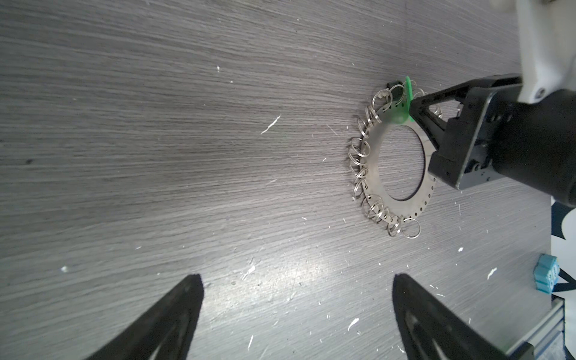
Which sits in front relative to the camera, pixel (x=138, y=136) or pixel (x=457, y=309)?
Pixel (x=138, y=136), by the look of it.
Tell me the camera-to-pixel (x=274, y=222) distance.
17.8 cm.
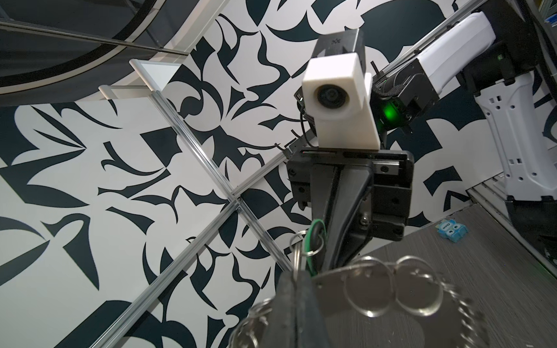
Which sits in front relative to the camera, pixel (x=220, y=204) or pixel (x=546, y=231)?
Pixel (x=546, y=231), by the look of it.
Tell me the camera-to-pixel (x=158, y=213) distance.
69.0 cm.
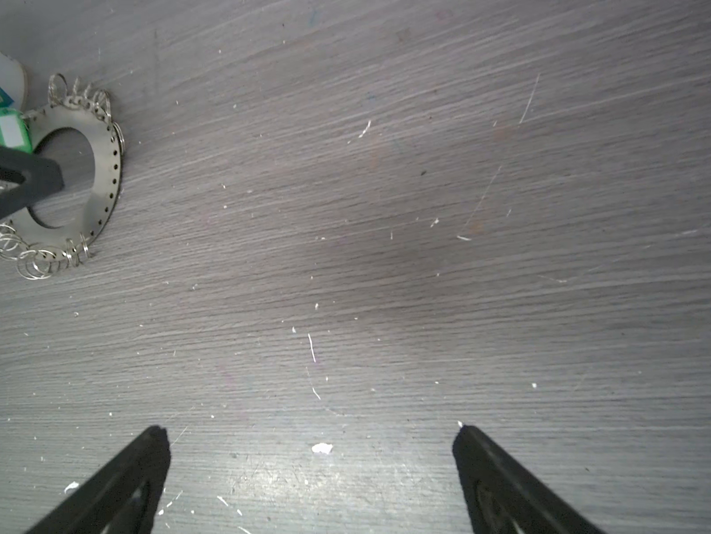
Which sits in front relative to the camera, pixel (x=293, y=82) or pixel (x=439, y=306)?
Pixel (x=439, y=306), by the look of it.
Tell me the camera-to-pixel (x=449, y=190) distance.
18.7 cm.
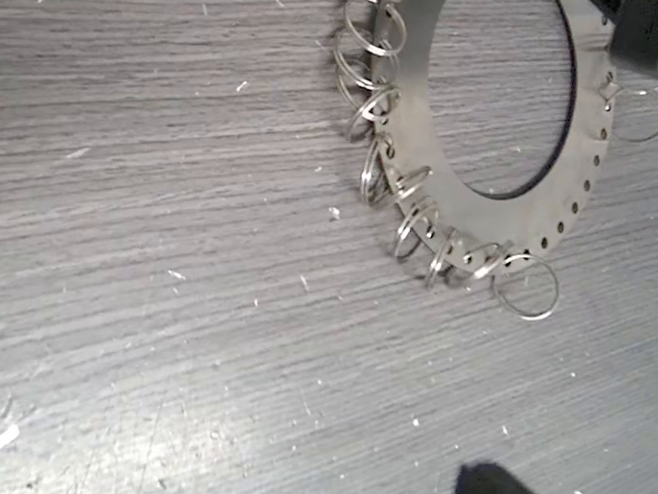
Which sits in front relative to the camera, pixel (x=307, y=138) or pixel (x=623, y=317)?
Pixel (x=307, y=138), by the look of it.
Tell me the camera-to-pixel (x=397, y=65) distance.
23.5 cm.
